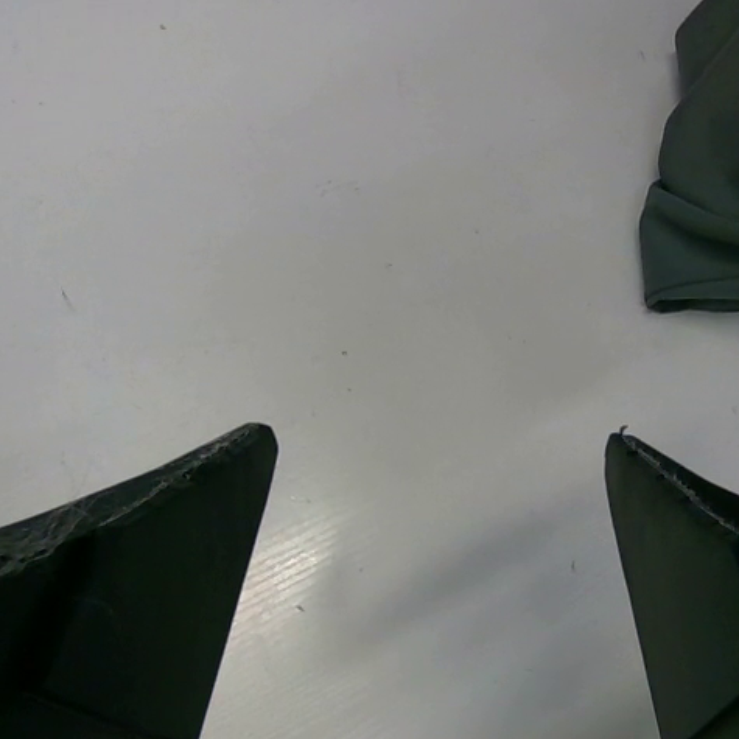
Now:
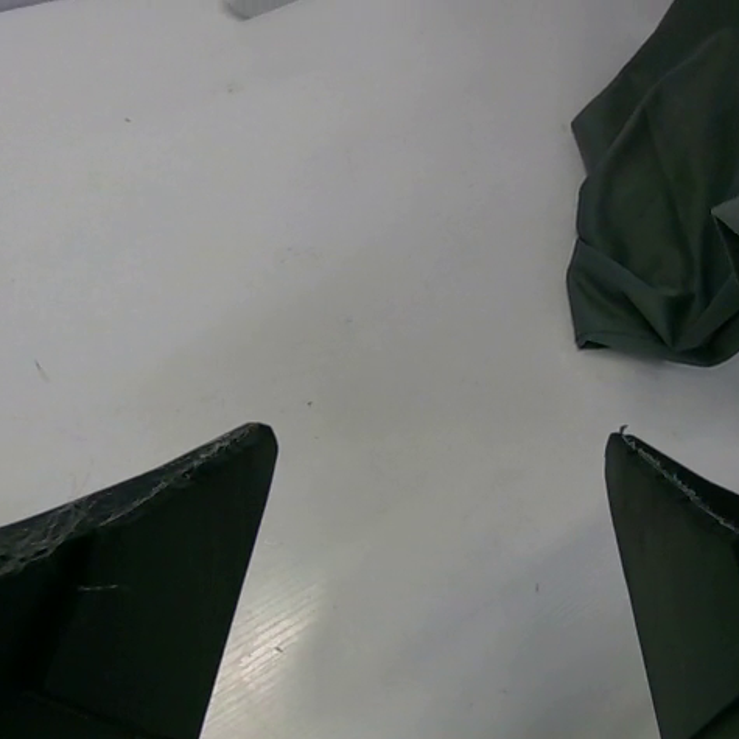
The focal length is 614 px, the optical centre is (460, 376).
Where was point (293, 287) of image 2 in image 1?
[332, 223]
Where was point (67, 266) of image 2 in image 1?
[96, 188]
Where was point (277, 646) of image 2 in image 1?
[298, 605]
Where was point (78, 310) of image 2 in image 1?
[106, 237]
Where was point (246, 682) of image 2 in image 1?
[266, 638]
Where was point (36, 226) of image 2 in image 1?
[64, 142]
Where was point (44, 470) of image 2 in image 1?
[68, 406]
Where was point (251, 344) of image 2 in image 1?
[285, 284]
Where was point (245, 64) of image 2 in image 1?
out of view
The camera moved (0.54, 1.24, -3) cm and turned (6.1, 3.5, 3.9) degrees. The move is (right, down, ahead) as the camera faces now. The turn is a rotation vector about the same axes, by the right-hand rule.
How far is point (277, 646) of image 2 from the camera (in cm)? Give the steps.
Same point in image 1: (298, 605)
Lens distortion: small
Corrected for the turn = (298, 605) rotated by (-6.1, -3.5, -3.9) degrees = (268, 701)
Shift in y = 701 - 646 = 55 px
Pixels from centre = 701 - 376 = 325 px
Depth = (focal length · move down - pixels from centre · move ahead) / shift = (614 · 1.24 - 325 · (-3)) / 55 = (761.36 - (-975)) / 55 = 1736.36 / 55 = 31.6 cm
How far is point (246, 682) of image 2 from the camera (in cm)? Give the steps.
Same point in image 1: (266, 638)
Lens distortion: small
Corrected for the turn = (266, 638) rotated by (-6.1, -3.5, -3.9) degrees = (234, 741)
Shift in y = 741 - 682 = 59 px
Pixels from centre = 741 - 376 = 365 px
Depth = (focal length · move down - pixels from centre · move ahead) / shift = (614 · 1.24 - 365 · (-3)) / 59 = (761.36 - (-1095)) / 59 = 1856.36 / 59 = 31.5 cm
